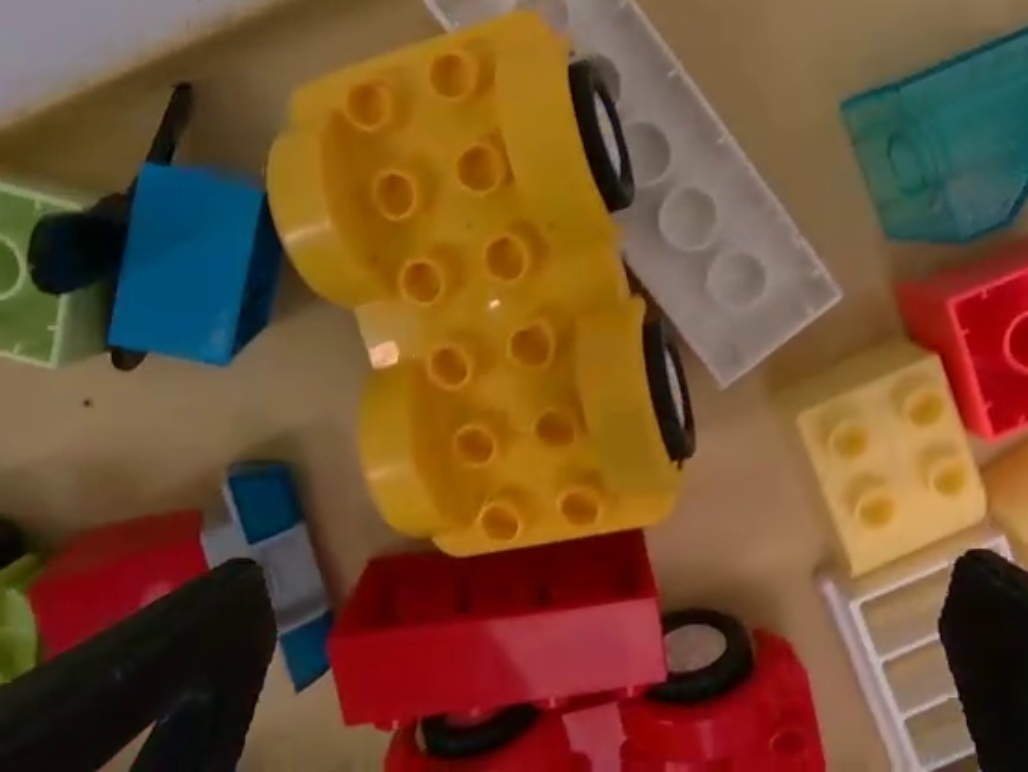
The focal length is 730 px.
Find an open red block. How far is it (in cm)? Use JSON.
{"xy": [497, 633], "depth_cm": 14.1}
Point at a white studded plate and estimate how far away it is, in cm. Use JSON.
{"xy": [688, 214], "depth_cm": 15.2}
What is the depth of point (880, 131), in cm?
15.0
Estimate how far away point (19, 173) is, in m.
0.15
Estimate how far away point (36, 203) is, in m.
0.13
